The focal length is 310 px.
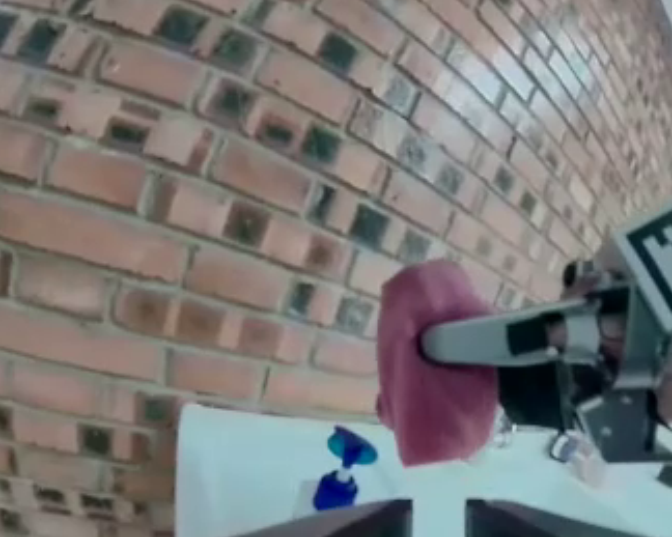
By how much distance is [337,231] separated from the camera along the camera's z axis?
42.1 centimetres

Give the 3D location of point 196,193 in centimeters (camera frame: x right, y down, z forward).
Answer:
(-15.6, -8.6, 36.4)

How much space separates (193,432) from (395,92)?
0.50m

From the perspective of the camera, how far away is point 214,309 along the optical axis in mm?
382

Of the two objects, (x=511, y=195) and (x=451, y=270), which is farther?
(x=511, y=195)

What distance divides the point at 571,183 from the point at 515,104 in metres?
0.23

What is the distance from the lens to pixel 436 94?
43.9cm

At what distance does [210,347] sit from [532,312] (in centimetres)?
36.1

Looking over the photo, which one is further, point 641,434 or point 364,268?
point 364,268

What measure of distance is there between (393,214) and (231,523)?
42.3 centimetres

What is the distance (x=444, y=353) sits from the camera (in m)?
0.17

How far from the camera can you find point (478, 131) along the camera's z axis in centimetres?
47.1

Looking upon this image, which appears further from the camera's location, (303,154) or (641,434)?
(303,154)

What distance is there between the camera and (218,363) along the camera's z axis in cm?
39.0

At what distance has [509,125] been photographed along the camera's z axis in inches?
19.26

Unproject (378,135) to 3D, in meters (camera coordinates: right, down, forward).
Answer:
(0.050, -0.178, 0.422)

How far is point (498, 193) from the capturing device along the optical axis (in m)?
0.50

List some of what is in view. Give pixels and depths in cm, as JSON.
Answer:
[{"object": "cloth", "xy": [434, 368], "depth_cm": 17.5}, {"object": "dispenser", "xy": [341, 475], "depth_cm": 18.5}]
